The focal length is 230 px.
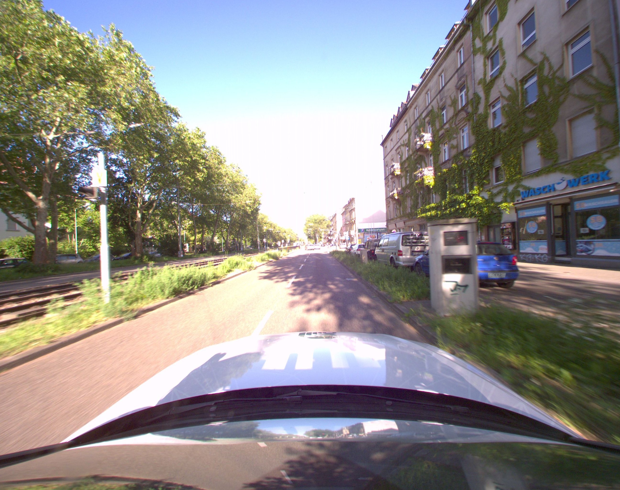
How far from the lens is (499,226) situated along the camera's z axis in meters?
15.7

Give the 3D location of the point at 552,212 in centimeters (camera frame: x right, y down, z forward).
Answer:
(1476, -190, 1438)

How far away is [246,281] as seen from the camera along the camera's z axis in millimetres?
9673

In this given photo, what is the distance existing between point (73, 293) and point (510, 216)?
2279 cm

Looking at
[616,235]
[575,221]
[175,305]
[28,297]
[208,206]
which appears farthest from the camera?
[208,206]

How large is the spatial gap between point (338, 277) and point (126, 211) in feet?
96.6

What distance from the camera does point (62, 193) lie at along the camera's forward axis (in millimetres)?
28165

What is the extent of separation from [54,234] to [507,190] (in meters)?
38.3

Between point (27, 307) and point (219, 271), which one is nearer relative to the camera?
point (27, 307)

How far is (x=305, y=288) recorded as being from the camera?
26.6ft

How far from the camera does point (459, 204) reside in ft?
62.6

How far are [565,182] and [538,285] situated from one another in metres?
7.87

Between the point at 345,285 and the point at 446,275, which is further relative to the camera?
the point at 345,285

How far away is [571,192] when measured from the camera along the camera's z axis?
1104 centimetres

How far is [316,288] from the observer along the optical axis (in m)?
8.02

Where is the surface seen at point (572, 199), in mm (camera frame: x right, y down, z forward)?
(12268, -2058, 11015)

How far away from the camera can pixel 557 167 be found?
38.0 feet

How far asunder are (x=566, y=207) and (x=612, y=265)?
3706mm

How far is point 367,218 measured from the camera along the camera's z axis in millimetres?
64717

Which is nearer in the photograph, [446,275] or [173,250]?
[446,275]

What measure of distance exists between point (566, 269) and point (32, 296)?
2181 cm

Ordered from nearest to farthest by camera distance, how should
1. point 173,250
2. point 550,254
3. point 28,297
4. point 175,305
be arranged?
1. point 175,305
2. point 28,297
3. point 550,254
4. point 173,250

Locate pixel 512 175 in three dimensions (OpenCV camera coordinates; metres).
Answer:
(12.18, -4.13, 14.28)
